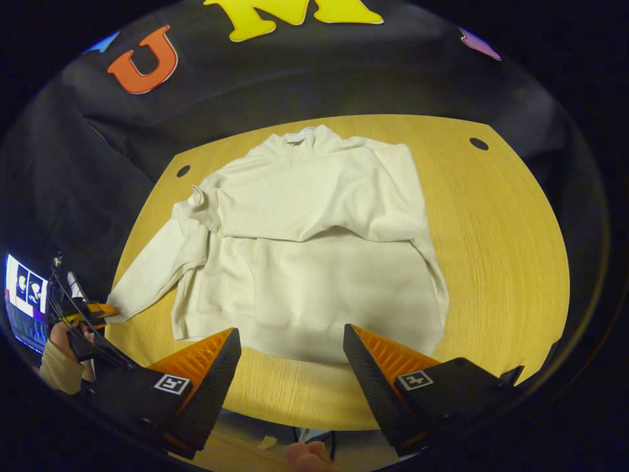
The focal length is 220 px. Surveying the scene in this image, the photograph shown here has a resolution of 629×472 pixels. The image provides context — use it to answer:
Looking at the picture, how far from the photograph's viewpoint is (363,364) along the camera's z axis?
9.7cm

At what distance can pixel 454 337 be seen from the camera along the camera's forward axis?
0.675 ft

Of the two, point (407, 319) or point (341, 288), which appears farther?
point (341, 288)

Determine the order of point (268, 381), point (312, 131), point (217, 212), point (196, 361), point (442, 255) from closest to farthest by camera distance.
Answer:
point (196, 361), point (268, 381), point (442, 255), point (217, 212), point (312, 131)

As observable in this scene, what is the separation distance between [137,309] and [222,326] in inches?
9.87

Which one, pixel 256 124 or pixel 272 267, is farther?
pixel 256 124

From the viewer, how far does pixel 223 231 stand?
1.180ft

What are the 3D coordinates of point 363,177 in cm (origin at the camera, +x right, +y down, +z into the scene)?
(8.2, -10.8, 32.9)

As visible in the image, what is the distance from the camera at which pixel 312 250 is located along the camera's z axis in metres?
0.312

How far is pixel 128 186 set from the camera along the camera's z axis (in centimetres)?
65.5

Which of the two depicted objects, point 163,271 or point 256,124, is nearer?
point 163,271

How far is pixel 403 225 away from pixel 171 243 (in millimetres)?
454

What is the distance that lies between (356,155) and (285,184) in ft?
0.511

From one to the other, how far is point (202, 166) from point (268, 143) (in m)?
0.233

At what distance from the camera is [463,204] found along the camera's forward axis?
0.304m

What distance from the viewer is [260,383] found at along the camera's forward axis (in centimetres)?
22.6

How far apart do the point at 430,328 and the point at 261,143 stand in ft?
1.965

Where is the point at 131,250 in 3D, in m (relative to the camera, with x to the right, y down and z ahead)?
(-0.522, 0.043, 0.432)

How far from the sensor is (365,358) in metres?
0.099

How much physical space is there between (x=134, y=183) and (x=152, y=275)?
0.692 metres

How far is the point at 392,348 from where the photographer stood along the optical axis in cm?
10.5

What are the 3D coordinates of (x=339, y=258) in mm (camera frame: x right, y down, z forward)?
(37, 36, 298)

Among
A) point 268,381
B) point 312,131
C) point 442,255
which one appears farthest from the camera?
point 312,131
